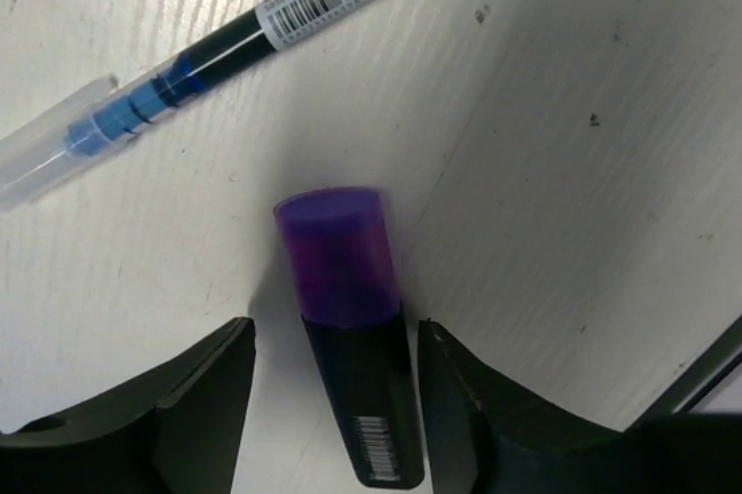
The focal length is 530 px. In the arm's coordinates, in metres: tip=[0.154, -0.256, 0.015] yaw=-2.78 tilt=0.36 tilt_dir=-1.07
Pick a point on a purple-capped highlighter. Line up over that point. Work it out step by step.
Purple-capped highlighter: pixel (331, 227)
Spot straight below the gripper: (334, 331)
Offset right in the image ≈ 0.002 m
Offset up in the image ≈ 0.039 m
Image right, in the arm's axes = (cos(yaw), sin(yaw)) = (cos(-2.78), sin(-2.78)) = (-0.935, -0.354)
Image up, in the arm's axes = (-sin(yaw), cos(yaw)) = (0.354, -0.935)
Move = offset right * image right + offset up * image up = 0.002 * (-0.935, -0.354) + 0.039 * (0.354, -0.935) = (0.012, -0.037) m
Target = tip + move = (0.154, -0.256) + (0.012, -0.037) = (0.166, -0.293) m
Distance to move = sqrt(0.012^2 + (-0.037)^2) = 0.039 m
Lined up to begin with (within 0.02 m)? 0.039 >= 0.02, so no
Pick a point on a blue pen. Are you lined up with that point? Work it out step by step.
Blue pen: pixel (91, 126)
Spot straight below the gripper: (334, 331)
Offset right in the image ≈ -0.056 m
Offset up in the image ≈ 0.058 m
Image right, in the arm's axes = (cos(yaw), sin(yaw)) = (cos(-2.78), sin(-2.78)) = (-0.935, -0.354)
Image up, in the arm's axes = (-sin(yaw), cos(yaw)) = (0.354, -0.935)
Move = offset right * image right + offset up * image up = -0.056 * (-0.935, -0.354) + 0.058 * (0.354, -0.935) = (0.073, -0.034) m
Target = tip + move = (0.154, -0.256) + (0.073, -0.034) = (0.227, -0.290) m
Distance to move = sqrt(0.073^2 + (-0.034)^2) = 0.081 m
Lined up (within 0.02 m)? 0.081 >= 0.02, so no
